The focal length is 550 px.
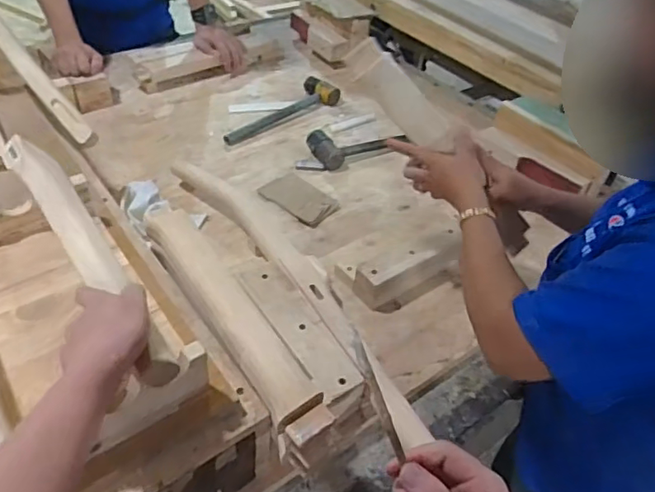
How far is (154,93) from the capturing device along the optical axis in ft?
4.367

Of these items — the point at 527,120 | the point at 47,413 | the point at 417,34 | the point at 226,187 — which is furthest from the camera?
the point at 417,34

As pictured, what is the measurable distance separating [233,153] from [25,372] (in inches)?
27.45

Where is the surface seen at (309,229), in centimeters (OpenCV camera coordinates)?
(-3.2, -3.0, 101.1)

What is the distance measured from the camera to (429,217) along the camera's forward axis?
3.438 feet

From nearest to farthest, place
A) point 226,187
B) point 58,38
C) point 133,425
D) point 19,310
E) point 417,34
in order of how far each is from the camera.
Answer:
1. point 133,425
2. point 19,310
3. point 226,187
4. point 58,38
5. point 417,34

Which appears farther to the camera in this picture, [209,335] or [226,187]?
[226,187]

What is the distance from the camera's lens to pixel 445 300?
2.897ft

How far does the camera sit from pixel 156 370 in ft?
1.539

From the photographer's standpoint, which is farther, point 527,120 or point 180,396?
point 527,120

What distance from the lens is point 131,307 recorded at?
47.5cm

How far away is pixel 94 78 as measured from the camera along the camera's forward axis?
1223 mm

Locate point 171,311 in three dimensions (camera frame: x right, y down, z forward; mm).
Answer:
(-190, 80, 668)

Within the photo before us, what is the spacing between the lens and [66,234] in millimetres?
581

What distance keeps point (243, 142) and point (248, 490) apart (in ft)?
2.460

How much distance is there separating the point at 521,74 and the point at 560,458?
83.7cm

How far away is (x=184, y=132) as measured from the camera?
122.9 centimetres

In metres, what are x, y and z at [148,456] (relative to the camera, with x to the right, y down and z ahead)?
(-0.174, 0.205, 0.536)

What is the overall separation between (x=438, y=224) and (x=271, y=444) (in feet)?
1.790

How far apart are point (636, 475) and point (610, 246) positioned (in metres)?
0.324

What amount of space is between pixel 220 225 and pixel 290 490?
0.487 m

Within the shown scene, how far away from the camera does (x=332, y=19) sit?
4.749ft

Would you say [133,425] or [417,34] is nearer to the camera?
[133,425]
